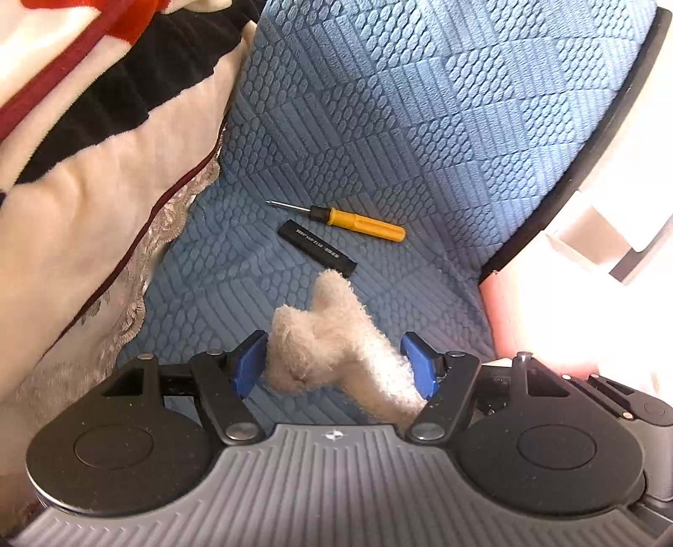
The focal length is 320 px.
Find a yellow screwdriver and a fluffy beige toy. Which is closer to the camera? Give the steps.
Yellow screwdriver: at (328, 215), depth ≈ 33.5 cm
Fluffy beige toy: at (332, 342), depth ≈ 13.6 cm
Depths: 13.6 < 33.5
Closer: fluffy beige toy
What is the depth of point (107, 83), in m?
0.113
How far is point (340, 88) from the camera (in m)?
0.257
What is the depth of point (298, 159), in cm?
31.1
